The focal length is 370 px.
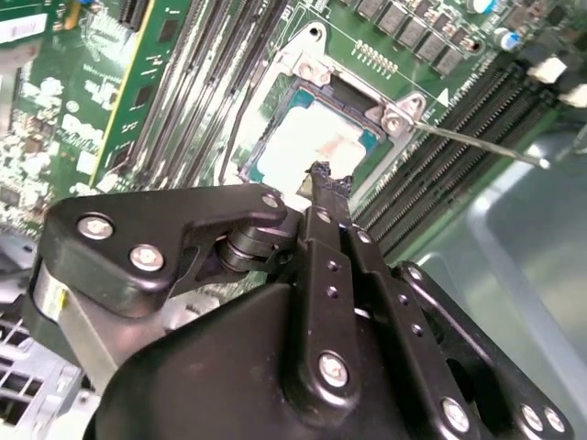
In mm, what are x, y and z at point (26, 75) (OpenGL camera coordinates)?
(-123, 66, -166)

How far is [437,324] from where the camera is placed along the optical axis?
10.6cm

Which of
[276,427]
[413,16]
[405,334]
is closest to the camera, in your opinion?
[276,427]

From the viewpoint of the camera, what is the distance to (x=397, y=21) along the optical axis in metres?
0.144

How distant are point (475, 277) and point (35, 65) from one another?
0.751ft

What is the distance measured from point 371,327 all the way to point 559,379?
0.288 feet

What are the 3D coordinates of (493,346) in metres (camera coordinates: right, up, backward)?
(0.056, -0.036, -0.100)

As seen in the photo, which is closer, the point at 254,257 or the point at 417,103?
the point at 254,257

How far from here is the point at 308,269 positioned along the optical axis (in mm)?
87

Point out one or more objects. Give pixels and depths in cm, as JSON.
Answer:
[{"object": "cpu", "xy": [312, 137], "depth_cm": 17.2}]

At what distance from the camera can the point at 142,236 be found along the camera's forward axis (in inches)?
2.95

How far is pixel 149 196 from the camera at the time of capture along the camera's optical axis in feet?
0.286

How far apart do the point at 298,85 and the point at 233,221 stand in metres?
0.089

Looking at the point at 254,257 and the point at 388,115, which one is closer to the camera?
the point at 254,257

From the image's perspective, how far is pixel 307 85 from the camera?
162mm

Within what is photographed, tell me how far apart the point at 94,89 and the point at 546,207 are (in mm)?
214

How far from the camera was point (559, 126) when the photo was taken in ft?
0.564

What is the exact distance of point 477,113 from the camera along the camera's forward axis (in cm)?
16.9
